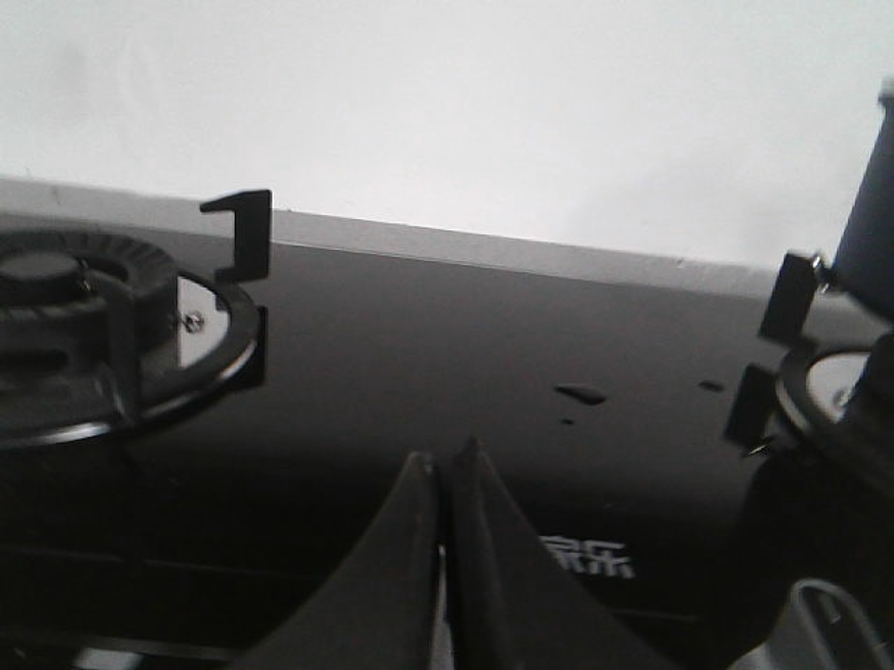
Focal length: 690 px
the pot seen at column 873, row 225 left/right of gripper	Right.
jaw tips to the pot seen at column 873, row 225 forward along the tool axis	0.182 meters.
